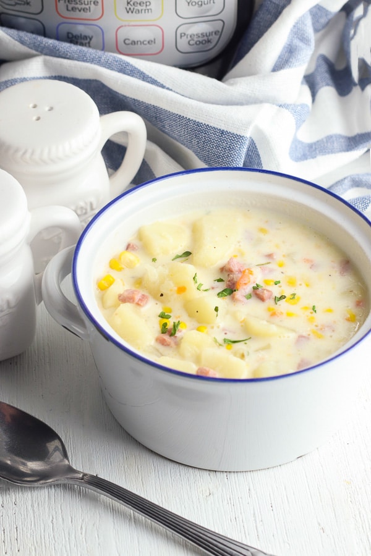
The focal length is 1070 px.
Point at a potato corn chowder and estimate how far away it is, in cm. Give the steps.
Location: (231, 294)
Edges: (96, 286), (366, 301)
Size in pixels = sqrt((366 - 96)**2 + (301 - 286)**2) = 270 px
Actual size ~ 11.6 cm
Distance from the camera = focal length * actual size / size in pixels = 1070 * 11.6 / 270 = 46.0 cm
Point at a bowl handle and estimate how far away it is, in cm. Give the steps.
Location: (59, 297)
Edges: (54, 256), (82, 339)
Size in pixels = sqrt((82 - 54)**2 + (339 - 256)**2) = 88 px
Actual size ~ 3.6 cm
Distance from the camera = focal length * actual size / size in pixels = 1070 * 3.6 / 88 = 43.8 cm
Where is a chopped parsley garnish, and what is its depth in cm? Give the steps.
Location: (230, 341)
Edges: (214, 341), (250, 338)
Size in pixels = sqrt((250 - 214)**2 + (341 - 338)**2) = 36 px
Actual size ~ 1.5 cm
Distance from the camera = focal length * actual size / size in pixels = 1070 * 1.5 / 36 = 44.6 cm
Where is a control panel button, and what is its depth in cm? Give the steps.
Location: (199, 36)
Edges: (176, 43), (222, 28)
Size in pixels = sqrt((222 - 176)**2 + (43 - 28)**2) = 48 px
Actual size ~ 2.6 cm
Distance from the camera = focal length * actual size / size in pixels = 1070 * 2.6 / 48 = 58.0 cm
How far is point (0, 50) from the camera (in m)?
0.572
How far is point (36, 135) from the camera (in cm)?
49.6
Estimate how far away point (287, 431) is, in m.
0.423
